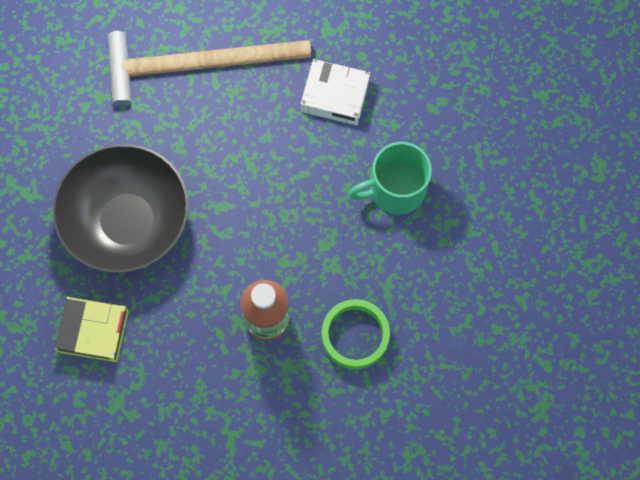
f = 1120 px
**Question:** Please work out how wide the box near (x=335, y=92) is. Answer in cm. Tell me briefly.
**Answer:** The breadth of the box near (x=335, y=92) is about 8 cm.

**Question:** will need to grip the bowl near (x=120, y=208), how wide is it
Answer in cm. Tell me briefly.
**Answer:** Edge to edge, the bowl near (x=120, y=208) spans 18 cm.

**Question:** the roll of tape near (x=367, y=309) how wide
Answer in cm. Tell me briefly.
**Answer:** The roll of tape near (x=367, y=309) is approximately 9 cm in width.

